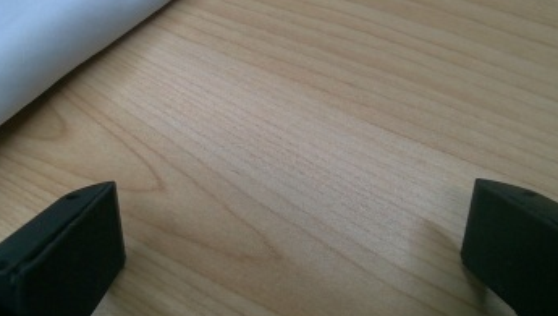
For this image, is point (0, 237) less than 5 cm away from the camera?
No.
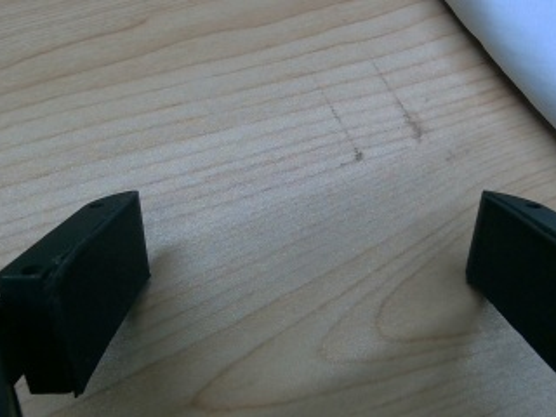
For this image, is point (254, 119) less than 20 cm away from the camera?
Yes.
